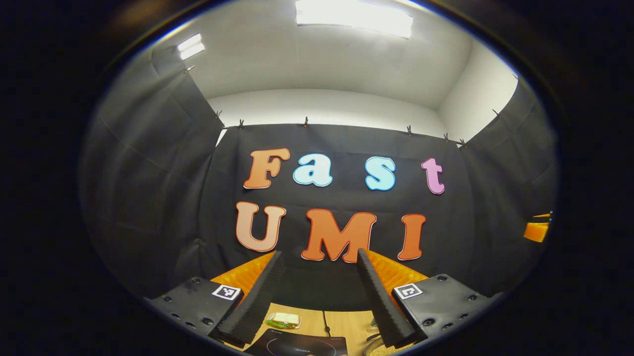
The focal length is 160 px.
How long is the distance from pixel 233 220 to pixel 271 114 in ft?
4.640

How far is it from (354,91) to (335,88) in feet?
0.903

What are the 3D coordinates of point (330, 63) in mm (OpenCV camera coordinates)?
(158, -1560, 1403)

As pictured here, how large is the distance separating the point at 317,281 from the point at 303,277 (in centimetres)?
6.7

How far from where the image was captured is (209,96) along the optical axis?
1.811 metres

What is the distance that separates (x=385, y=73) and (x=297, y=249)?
2223 millimetres

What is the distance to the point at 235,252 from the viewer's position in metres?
0.684

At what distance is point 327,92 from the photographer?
180.0 centimetres

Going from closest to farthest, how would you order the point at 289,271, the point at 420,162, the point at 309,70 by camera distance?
the point at 289,271 → the point at 420,162 → the point at 309,70

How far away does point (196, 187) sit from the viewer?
743mm

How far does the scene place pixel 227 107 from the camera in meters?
1.733

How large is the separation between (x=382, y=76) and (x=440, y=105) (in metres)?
1.104

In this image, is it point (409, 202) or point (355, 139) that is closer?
point (409, 202)

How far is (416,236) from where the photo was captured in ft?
2.068

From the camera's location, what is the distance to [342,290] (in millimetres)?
566

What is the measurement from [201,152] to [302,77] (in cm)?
167.4

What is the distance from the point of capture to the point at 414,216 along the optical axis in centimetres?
67.7

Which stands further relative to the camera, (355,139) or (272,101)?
(272,101)

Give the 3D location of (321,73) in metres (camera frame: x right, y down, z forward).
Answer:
(0.056, -1.506, 1.600)

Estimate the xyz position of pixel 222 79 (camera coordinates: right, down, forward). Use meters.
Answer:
(-1.342, -1.594, 1.524)

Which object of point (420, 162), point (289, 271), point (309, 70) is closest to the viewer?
point (289, 271)

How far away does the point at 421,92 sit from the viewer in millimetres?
1541

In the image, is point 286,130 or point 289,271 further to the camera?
point 286,130
